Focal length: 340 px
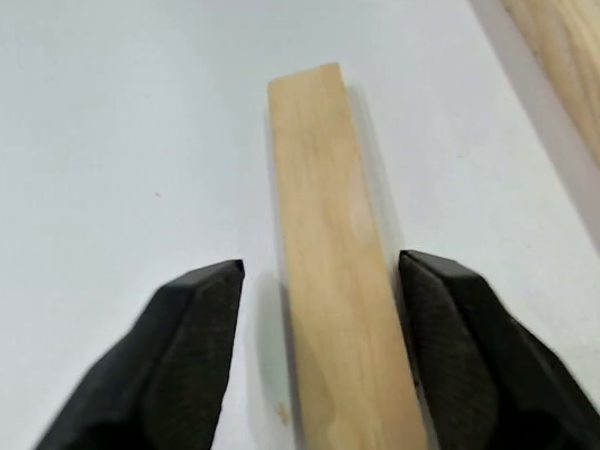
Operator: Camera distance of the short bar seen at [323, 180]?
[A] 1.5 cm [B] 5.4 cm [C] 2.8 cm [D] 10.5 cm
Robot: [D] 10.5 cm
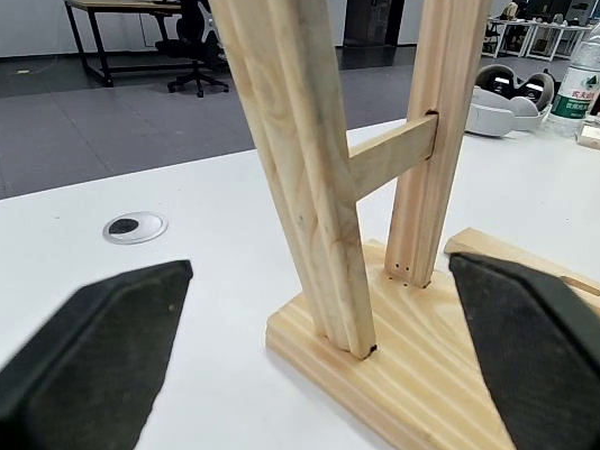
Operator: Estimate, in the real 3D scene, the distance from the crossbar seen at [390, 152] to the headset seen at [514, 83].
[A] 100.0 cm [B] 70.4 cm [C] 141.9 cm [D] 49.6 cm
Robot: [B] 70.4 cm
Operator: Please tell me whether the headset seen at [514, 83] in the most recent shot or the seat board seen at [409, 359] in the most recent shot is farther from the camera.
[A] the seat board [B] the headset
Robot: [B] the headset
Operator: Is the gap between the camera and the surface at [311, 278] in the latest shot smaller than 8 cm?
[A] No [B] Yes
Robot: [A] No
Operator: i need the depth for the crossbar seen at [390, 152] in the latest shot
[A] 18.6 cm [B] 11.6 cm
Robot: [A] 18.6 cm
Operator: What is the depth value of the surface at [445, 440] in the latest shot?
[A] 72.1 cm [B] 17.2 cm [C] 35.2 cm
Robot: [B] 17.2 cm
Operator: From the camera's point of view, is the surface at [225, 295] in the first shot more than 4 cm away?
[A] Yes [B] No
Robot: [A] Yes
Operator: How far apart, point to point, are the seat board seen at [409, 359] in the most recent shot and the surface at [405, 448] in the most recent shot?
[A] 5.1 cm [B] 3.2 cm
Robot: [A] 5.1 cm
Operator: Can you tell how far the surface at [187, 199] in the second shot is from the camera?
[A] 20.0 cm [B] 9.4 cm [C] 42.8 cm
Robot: [C] 42.8 cm
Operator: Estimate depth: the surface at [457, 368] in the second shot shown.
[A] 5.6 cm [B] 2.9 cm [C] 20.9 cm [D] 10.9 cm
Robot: [C] 20.9 cm
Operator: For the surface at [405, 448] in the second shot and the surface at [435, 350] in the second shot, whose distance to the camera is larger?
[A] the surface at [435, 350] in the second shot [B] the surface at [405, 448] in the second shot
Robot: [A] the surface at [435, 350] in the second shot
